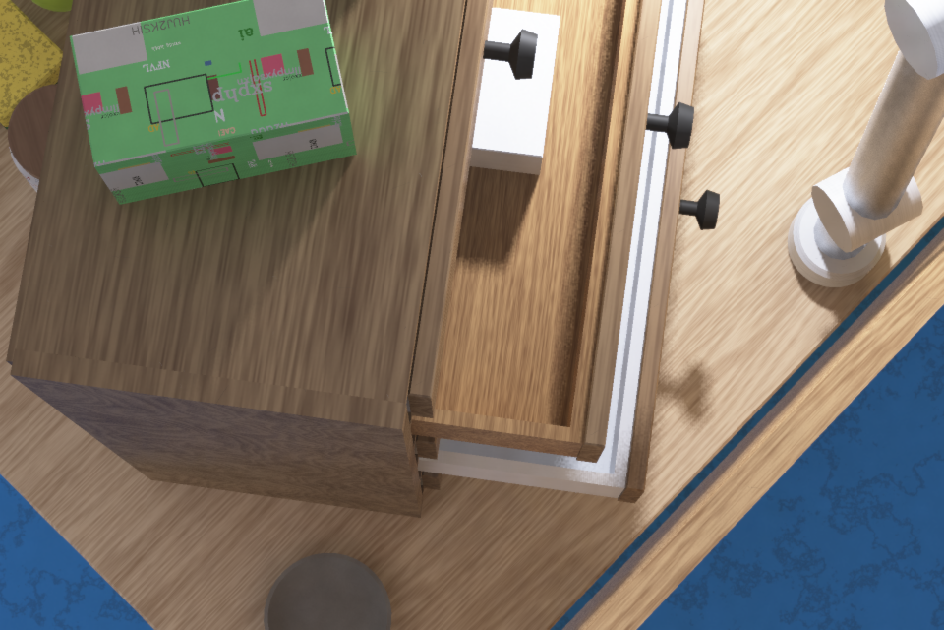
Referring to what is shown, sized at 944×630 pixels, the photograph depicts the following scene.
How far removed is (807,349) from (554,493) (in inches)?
8.50

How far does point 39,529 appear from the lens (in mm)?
2293

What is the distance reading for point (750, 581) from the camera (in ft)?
7.501

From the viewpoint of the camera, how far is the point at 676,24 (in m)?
1.380

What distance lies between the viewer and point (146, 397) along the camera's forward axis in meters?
1.034

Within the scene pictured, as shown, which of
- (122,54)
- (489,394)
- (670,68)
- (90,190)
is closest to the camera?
(122,54)

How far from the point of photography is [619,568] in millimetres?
2288

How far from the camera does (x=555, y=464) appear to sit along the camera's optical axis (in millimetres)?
1383

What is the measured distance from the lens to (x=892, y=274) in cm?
235.4

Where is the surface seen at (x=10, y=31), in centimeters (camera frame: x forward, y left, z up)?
(152.1, 34.3, 21.1)

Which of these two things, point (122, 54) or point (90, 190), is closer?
point (122, 54)

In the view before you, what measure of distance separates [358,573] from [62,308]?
48.9 cm

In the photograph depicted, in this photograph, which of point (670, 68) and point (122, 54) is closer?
point (122, 54)

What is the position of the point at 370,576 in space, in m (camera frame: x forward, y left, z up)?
(1.458, 0.073, -0.186)

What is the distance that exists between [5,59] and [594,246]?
0.567m

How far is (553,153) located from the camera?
1.234 meters

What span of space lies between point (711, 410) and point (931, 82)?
42.3 cm

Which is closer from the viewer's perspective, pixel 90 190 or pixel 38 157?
pixel 90 190

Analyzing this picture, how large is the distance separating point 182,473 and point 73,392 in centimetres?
36.0

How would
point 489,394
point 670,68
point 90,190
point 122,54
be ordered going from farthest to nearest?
1. point 670,68
2. point 489,394
3. point 90,190
4. point 122,54

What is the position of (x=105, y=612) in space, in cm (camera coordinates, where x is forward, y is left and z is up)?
(227.6, 40.7, -33.1)

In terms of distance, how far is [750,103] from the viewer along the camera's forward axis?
5.068 ft

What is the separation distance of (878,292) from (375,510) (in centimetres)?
103.8
